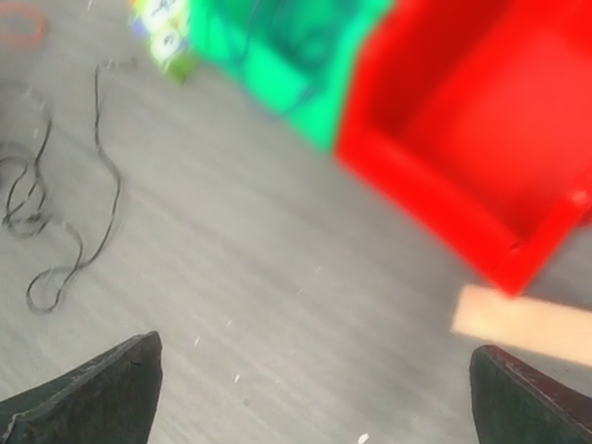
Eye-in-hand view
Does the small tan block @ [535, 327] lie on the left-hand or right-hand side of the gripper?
The small tan block @ [535, 327]? right.

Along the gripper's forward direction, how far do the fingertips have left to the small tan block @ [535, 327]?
About 0.078 m.

